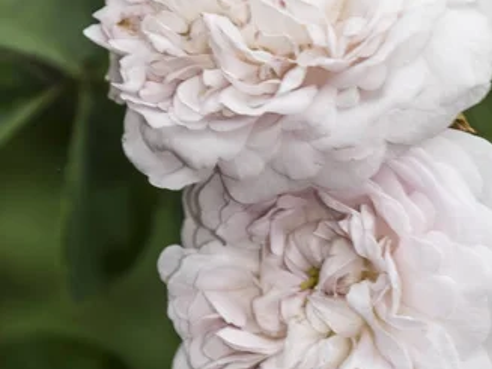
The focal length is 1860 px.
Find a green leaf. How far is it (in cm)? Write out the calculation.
Location: (103, 199)
Opposite edges: (100, 88), (101, 286)
Apparent size = sqrt((101 - 100)**2 + (286 - 88)**2) = 198 px
Physical size ~ 5.0 cm
Depth = focal length * physical size / apparent size = 1860 * 5.0 / 198 = 47.0 cm
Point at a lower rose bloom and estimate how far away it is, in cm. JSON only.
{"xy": [361, 320], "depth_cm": 35.5}
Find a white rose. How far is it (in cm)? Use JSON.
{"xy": [292, 20], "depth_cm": 34.2}
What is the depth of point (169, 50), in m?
0.347
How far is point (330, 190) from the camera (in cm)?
35.1
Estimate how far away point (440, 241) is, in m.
0.348
